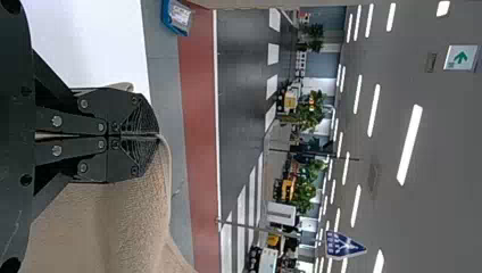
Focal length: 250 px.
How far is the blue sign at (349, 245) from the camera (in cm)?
313.8
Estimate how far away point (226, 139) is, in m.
3.754
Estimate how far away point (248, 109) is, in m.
4.950
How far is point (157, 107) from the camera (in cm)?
192.9
